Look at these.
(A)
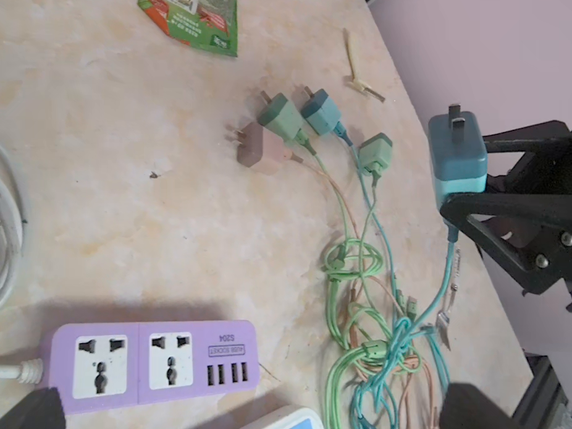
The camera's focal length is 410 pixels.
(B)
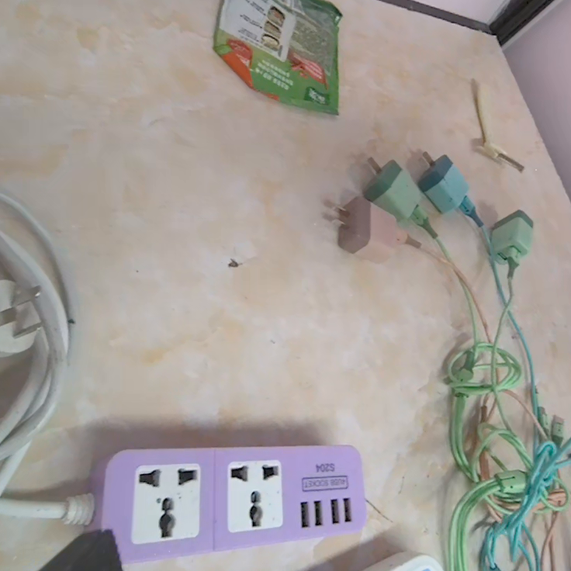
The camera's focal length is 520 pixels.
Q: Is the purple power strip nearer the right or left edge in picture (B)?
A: Left
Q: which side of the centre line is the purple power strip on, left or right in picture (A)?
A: Left
